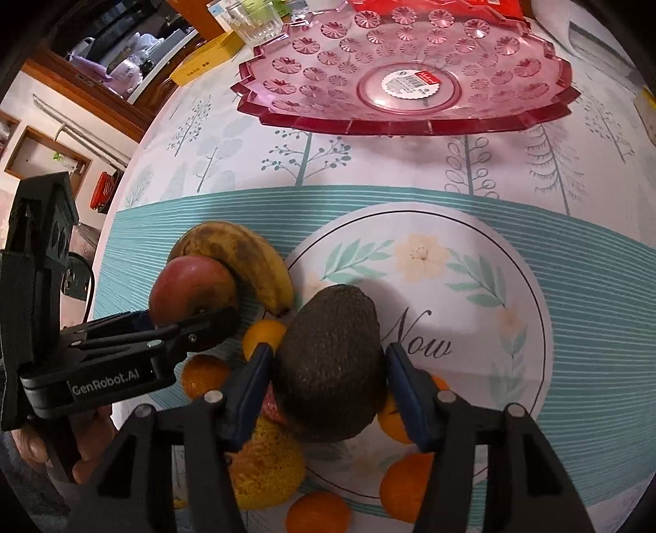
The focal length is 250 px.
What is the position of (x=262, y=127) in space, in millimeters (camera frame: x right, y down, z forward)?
(-70, -163, 221)

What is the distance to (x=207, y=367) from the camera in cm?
15.0

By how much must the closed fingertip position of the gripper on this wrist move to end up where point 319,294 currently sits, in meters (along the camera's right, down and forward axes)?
(-0.006, -0.030, 0.000)

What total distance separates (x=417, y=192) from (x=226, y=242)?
0.13m

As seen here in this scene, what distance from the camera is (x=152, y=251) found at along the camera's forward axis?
0.809 feet

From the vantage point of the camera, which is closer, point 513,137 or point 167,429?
point 167,429

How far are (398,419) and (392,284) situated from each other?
3.10 inches

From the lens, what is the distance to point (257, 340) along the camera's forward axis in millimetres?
141

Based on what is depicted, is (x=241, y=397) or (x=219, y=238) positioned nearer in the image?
(x=241, y=397)

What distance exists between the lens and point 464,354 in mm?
126

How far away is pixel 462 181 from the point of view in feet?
0.47

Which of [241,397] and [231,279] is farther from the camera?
[231,279]

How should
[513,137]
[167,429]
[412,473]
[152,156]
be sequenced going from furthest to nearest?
[152,156], [513,137], [412,473], [167,429]

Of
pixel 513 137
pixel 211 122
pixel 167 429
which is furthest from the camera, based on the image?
pixel 211 122

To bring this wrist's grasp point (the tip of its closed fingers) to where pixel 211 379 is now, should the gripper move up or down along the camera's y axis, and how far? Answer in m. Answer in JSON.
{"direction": "down", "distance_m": 0.028}

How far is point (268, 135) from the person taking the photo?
21.4cm

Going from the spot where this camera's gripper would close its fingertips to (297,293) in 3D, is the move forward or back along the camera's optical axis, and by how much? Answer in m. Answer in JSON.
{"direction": "forward", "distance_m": 0.040}

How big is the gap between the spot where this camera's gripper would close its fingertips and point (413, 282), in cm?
6.3

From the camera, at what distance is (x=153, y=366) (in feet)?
0.27

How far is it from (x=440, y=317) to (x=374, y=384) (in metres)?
0.06

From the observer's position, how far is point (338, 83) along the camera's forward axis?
18.8 centimetres

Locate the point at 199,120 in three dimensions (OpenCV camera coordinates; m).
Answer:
(-0.195, -0.244, 0.281)

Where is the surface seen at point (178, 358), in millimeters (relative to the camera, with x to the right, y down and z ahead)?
(-74, 37, 102)

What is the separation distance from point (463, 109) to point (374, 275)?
6.04 inches

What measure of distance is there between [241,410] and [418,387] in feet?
0.20

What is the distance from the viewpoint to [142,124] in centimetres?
78.0

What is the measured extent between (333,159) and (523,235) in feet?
0.49
